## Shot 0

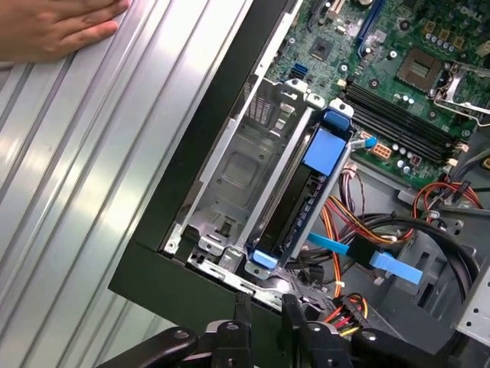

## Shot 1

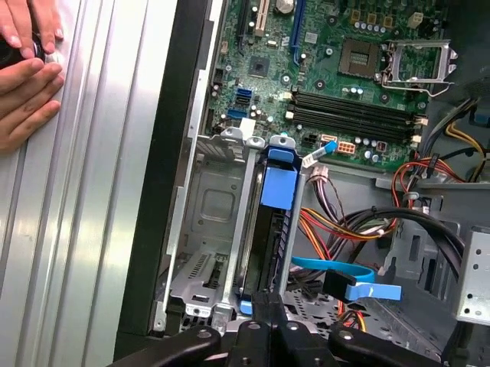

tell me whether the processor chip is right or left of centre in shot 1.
right
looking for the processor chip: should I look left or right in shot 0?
right
